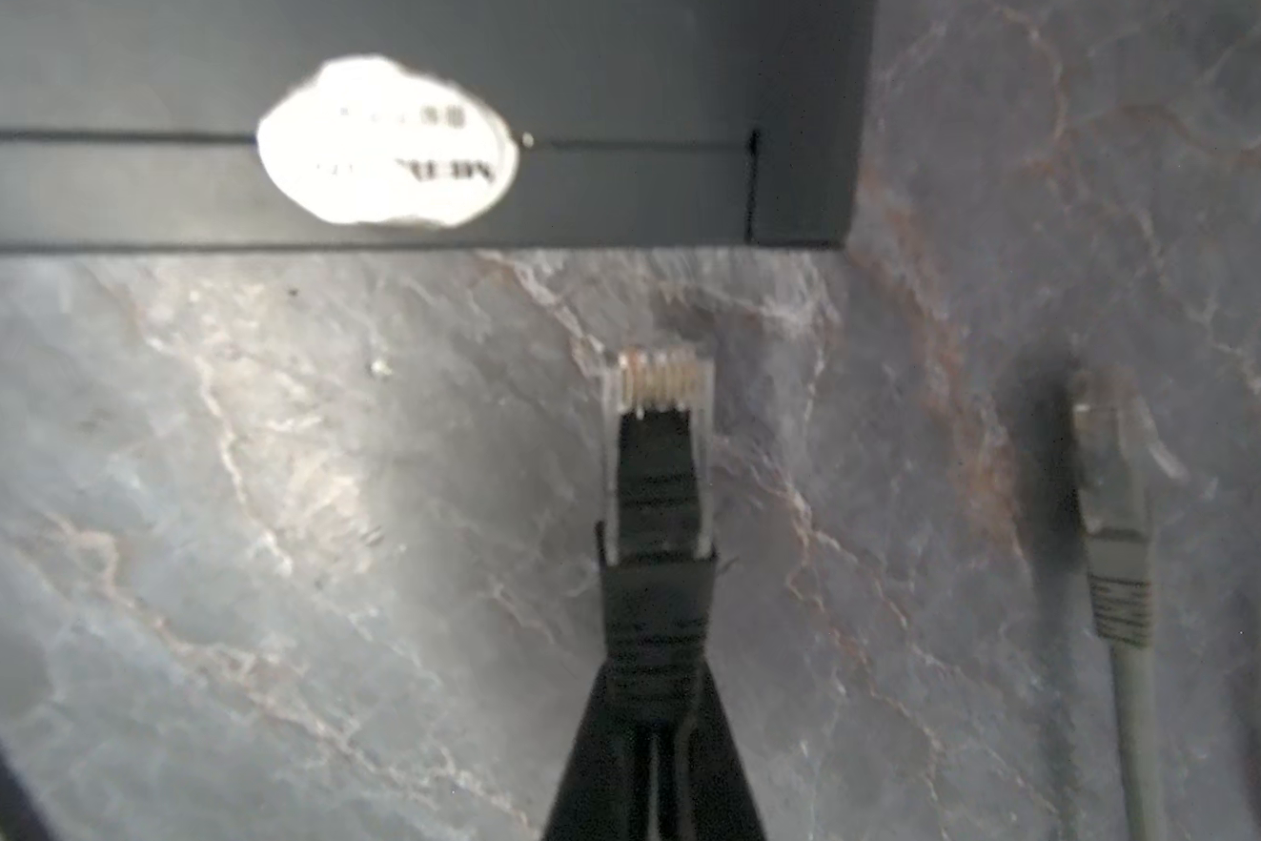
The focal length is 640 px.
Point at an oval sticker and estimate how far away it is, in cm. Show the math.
Location: (388, 140)
Edge pixels: (356, 225), (419, 72)
Apparent size = √((419 − 356)² + (225 − 72)²) = 165 px
Physical size ≈ 1.3 cm
Distance from the camera = focal length × physical size / apparent size = 640 × 1.3 / 165 = 5.0 cm
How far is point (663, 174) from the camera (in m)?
0.06
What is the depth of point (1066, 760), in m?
0.13
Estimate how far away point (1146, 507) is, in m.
0.10
